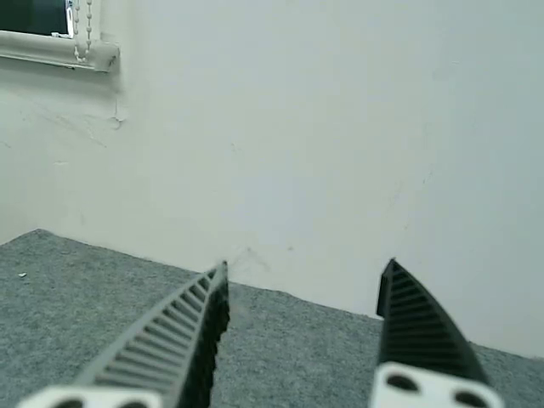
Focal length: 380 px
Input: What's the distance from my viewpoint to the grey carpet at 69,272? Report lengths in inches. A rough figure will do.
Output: I'd say 17 in.
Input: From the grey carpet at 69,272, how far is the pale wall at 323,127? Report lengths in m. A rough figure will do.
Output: Just about 0.33 m.
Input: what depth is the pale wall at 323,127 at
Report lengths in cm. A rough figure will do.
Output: It's 42 cm away.
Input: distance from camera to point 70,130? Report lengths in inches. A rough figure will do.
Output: About 20 in.
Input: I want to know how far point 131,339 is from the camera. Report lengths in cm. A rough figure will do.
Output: Maybe 9 cm.
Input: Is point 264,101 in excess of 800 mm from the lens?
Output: No.
